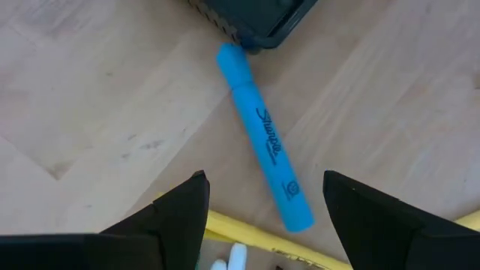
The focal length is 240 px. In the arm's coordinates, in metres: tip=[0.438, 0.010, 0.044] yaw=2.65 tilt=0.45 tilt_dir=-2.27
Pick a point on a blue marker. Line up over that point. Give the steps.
Blue marker: pixel (264, 138)
Spot straight below the gripper: (250, 173)
Offset right in the picture ≈ 0.007 m
Offset up in the picture ≈ 0.022 m
Picture right, in the arm's axes = (cos(yaw), sin(yaw)) = (cos(2.65), sin(2.65)) = (-0.882, 0.472)
Picture up, in the arm's axes = (-sin(yaw), cos(yaw)) = (-0.472, -0.882)
Move = offset right × picture right + offset up × picture up = 0.007 × (-0.882, 0.472) + 0.022 × (-0.472, -0.882) = (-0.017, -0.016) m
Target = tip + move = (0.438, 0.010) + (-0.017, -0.016) = (0.421, -0.006) m
Distance to move = √((-0.017)² + (-0.016)²) = 0.023 m
Lined up before moving (within 0.02 m)? 0.023 ≥ 0.02, so no
